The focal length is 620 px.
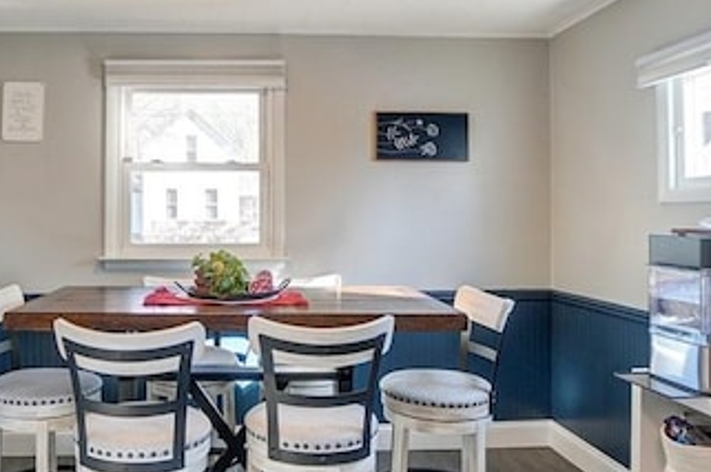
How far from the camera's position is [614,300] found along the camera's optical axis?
3.30 meters

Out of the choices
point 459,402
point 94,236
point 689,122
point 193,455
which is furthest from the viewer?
point 94,236

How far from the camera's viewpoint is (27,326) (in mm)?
1990

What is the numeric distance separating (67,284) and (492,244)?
2.52m

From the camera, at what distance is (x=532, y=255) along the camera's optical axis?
153 inches

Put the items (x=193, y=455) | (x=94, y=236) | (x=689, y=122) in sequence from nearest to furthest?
(x=193, y=455), (x=689, y=122), (x=94, y=236)

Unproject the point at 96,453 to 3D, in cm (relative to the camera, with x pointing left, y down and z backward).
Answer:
(80, 67, -179)

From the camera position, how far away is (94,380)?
2.36 meters

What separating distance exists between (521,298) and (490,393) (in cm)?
150

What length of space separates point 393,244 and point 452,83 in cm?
103

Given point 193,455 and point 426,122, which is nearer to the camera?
point 193,455

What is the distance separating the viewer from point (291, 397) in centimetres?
191

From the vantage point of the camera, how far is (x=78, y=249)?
11.1 feet

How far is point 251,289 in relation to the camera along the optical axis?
2.45 m

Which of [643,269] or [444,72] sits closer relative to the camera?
[643,269]

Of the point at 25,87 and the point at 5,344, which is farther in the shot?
the point at 25,87

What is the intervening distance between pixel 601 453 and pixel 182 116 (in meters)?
2.91

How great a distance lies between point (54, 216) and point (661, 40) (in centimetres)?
319

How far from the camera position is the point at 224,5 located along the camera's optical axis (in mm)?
3116

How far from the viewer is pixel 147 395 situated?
101 inches

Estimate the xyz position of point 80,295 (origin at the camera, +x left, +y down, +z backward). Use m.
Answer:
(1.17, 0.25, -2.47)

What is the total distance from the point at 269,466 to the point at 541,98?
9.33 ft

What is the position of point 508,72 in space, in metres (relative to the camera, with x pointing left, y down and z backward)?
(-0.88, -0.98, -3.85)
